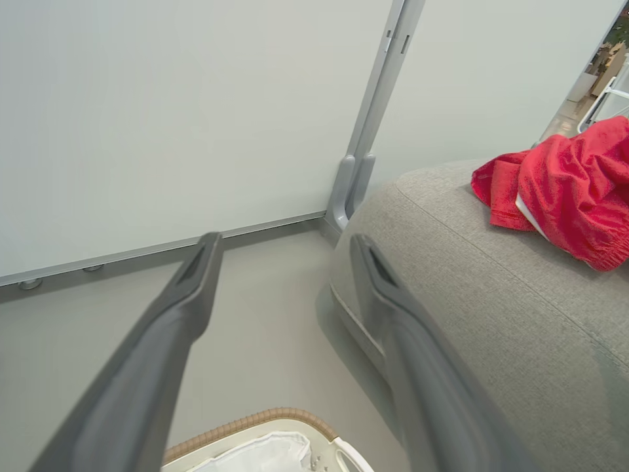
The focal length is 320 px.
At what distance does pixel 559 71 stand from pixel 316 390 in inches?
49.78

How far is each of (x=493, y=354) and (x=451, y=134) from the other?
2.487ft

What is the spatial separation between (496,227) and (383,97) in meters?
0.433

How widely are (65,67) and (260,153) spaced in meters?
0.334

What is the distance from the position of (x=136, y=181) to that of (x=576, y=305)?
59.4cm

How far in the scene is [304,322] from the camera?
2.119ft

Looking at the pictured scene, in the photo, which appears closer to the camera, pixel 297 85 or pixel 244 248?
pixel 297 85

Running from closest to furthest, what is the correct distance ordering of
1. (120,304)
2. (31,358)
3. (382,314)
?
(382,314), (31,358), (120,304)

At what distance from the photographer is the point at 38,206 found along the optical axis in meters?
0.422

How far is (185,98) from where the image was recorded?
46.1cm

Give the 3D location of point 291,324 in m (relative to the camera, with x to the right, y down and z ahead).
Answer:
(-0.044, 0.174, 0.633)

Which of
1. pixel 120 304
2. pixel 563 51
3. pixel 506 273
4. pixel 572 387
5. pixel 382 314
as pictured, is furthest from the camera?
pixel 563 51

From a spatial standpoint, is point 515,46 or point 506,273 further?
point 515,46

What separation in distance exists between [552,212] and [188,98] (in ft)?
1.609

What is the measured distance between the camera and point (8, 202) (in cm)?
39.5

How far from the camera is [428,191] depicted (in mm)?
464

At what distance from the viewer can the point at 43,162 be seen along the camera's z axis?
1.292ft

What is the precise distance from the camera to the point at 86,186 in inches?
17.69

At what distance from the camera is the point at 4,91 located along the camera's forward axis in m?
0.324

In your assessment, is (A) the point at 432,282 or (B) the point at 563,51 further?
(B) the point at 563,51

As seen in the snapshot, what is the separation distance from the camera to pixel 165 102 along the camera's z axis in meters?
0.448

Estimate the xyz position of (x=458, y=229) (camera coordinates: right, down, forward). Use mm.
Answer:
(176, -8, 412)

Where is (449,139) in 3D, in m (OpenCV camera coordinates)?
(0.395, -0.285, 0.972)
